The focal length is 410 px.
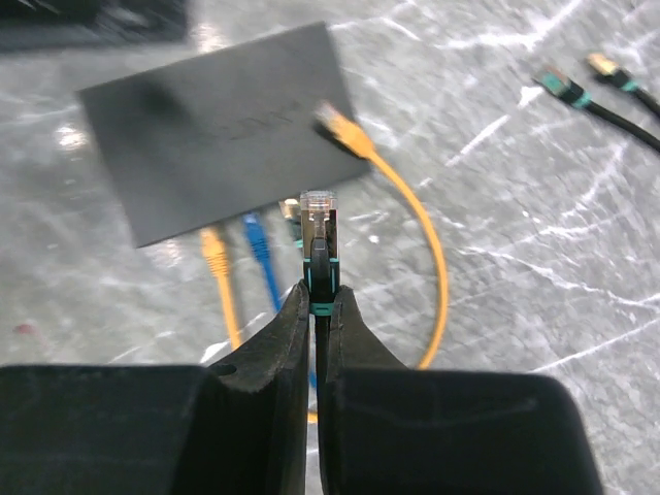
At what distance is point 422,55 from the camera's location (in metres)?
0.290

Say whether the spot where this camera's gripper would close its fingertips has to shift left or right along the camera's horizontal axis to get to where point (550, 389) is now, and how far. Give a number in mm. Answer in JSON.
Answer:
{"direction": "right", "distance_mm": 23}

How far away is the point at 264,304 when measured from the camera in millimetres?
290

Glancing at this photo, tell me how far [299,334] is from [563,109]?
1.009ft

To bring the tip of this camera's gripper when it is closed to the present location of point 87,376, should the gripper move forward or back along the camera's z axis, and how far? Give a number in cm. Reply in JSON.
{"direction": "back", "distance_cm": 11.5}

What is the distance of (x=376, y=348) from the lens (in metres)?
0.089

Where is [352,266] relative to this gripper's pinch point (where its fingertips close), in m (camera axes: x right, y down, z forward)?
(0.016, -0.003, 0.147)

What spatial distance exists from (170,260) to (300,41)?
0.549 ft

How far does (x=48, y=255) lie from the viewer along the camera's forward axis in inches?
10.51

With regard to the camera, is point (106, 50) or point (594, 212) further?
point (594, 212)

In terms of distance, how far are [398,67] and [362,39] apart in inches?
1.25

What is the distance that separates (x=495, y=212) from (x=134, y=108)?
258 mm

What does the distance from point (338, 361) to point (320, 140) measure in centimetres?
20.1

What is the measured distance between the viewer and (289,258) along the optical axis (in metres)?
0.289

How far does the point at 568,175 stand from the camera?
12.38 inches

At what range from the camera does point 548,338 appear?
1.063 ft

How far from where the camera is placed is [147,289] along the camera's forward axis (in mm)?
278

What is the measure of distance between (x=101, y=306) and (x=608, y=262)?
1.263ft

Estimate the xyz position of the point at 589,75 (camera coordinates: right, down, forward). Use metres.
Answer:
(0.194, -0.131, 0.310)

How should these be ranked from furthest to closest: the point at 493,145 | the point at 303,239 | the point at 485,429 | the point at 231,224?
the point at 493,145
the point at 231,224
the point at 303,239
the point at 485,429

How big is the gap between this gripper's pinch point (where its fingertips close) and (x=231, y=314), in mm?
142

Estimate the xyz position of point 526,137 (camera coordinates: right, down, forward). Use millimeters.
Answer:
(144, -82, 307)

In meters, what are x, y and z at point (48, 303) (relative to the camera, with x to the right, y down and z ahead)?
(-0.194, 0.039, 0.269)

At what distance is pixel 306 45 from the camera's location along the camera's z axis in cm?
25.4

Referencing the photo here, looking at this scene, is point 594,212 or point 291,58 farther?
point 594,212

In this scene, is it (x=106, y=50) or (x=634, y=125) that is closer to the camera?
(x=106, y=50)

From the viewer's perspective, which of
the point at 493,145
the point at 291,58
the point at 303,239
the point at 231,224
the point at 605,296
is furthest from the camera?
the point at 605,296
